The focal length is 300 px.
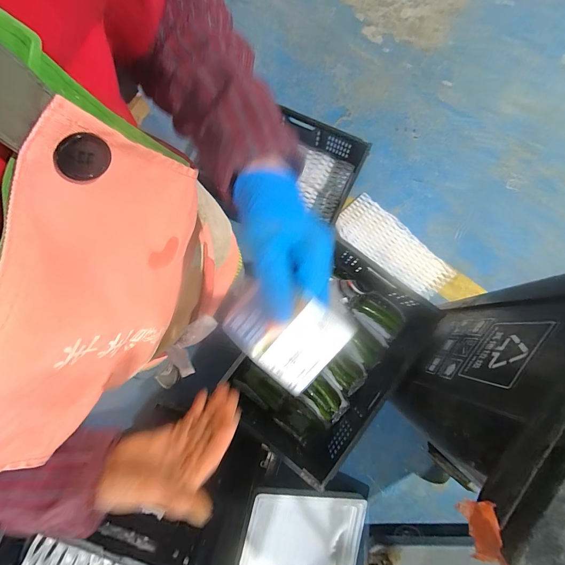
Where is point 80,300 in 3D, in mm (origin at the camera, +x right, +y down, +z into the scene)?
(-113, 10, 167)

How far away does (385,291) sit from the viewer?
1007 mm

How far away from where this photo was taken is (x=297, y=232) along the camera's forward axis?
21.9 centimetres

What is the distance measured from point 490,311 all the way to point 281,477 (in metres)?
0.885

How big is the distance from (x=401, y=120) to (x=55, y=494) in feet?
5.740

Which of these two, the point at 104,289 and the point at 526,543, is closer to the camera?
the point at 104,289

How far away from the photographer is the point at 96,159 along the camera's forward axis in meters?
0.145

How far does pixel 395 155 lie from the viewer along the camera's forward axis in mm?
1435

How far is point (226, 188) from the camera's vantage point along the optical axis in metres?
0.261

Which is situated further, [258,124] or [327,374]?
[327,374]

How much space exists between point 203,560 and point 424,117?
1.841 m

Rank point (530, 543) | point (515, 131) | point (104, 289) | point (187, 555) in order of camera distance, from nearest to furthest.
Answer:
point (104, 289), point (530, 543), point (187, 555), point (515, 131)

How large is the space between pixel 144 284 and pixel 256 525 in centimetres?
110.4

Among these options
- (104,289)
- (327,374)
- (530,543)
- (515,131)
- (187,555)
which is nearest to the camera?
(104,289)

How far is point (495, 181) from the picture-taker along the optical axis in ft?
4.742

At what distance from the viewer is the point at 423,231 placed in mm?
1347

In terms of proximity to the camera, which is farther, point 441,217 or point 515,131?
point 515,131

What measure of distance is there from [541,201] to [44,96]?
1.876 meters

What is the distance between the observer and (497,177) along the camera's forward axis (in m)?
1.451

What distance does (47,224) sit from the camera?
14.1 centimetres

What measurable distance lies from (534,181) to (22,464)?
6.449ft

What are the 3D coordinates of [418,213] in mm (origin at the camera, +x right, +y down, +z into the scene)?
(625, -318, 1370)

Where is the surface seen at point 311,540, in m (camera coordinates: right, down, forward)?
(0.104, 0.938, 1.085)
